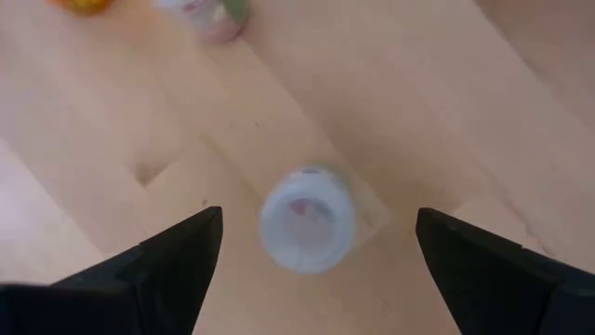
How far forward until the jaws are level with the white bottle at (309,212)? 0.5 in.
